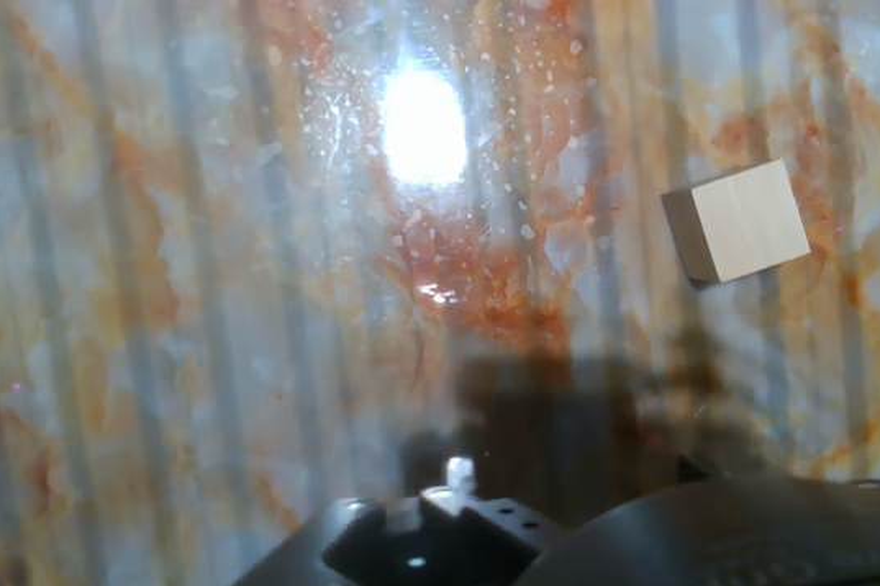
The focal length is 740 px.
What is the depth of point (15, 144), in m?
0.414
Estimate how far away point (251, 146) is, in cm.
41.6
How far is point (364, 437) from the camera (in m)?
0.431
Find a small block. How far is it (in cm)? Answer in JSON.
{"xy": [738, 221], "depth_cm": 37.4}
